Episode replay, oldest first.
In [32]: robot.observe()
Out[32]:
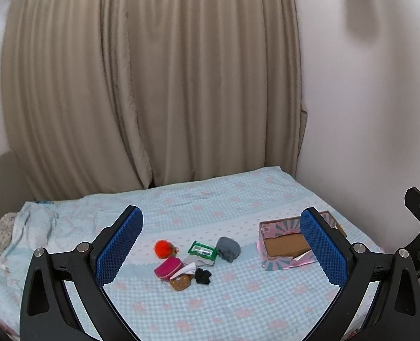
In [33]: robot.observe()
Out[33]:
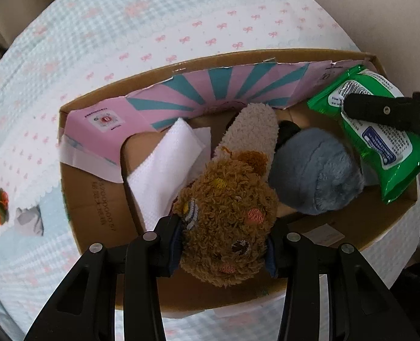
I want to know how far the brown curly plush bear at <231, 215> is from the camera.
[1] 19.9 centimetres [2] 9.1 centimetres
2
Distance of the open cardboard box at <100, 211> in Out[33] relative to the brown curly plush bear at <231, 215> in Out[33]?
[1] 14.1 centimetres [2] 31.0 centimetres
1
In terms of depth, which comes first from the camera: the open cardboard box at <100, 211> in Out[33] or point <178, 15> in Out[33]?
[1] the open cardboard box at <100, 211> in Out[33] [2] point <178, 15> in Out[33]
1
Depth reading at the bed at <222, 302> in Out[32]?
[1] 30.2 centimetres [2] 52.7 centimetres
2
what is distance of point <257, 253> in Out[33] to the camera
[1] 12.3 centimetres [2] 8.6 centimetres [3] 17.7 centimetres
2
